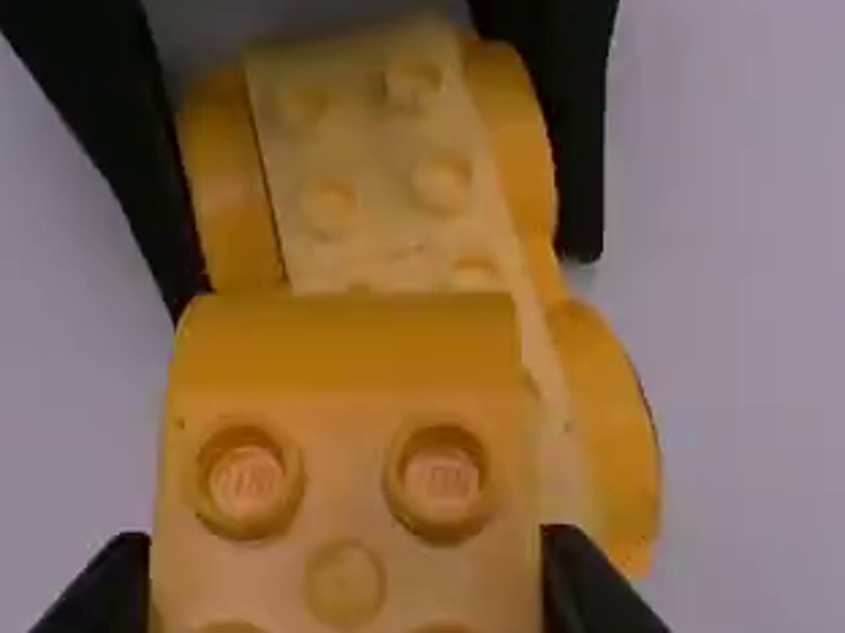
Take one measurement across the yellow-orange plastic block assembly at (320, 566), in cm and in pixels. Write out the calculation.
Real span ≈ 3.1 cm
Edges: (153, 566), (539, 566)
Apparent span = 539 − 153 = 386 px
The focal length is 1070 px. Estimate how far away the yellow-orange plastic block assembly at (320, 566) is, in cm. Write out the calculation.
Distance from the camera = focal length × real span / apparent span = 1070 × 3.1 / 386 = 8.6 cm
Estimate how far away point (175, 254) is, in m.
0.16
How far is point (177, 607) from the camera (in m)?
0.08
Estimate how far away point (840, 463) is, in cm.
17.4
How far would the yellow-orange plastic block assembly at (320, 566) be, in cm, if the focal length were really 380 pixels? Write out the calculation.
Distance from the camera = focal length × real span / apparent span = 380 × 3.1 / 386 = 3.1 cm
